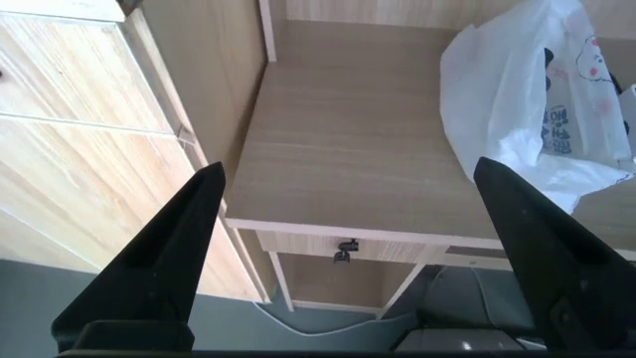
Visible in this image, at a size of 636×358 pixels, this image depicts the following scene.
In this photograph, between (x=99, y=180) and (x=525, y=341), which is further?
(x=525, y=341)

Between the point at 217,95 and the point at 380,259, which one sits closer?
the point at 217,95

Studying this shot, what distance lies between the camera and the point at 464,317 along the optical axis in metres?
1.00

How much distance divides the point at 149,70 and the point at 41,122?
182 mm

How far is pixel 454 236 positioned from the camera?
0.41m

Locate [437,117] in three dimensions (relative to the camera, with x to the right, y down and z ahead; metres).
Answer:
(0.188, -0.106, 0.520)

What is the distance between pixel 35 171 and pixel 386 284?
77.0cm

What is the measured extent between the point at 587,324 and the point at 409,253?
43.6 cm

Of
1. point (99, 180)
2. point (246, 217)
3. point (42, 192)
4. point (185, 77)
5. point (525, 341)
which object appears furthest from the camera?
point (525, 341)

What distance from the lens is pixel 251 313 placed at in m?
1.01

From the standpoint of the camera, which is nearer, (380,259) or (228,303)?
(380,259)

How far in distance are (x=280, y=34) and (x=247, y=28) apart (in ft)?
0.41

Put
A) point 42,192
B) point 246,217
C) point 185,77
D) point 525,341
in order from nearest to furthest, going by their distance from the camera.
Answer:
point 185,77, point 246,217, point 42,192, point 525,341

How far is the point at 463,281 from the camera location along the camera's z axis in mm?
1056

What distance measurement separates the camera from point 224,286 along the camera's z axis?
34.63 inches

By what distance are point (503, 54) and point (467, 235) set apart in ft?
0.75

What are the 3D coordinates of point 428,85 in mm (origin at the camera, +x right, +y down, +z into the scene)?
(189, -171, 563)

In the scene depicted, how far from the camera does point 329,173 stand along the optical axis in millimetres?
453

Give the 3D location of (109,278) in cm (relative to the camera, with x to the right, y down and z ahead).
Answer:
(-4.9, 2.2, 7.7)

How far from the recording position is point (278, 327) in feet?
3.23

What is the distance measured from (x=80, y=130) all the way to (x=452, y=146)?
1.525 ft

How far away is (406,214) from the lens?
420 millimetres

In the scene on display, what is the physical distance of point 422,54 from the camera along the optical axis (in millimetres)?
611
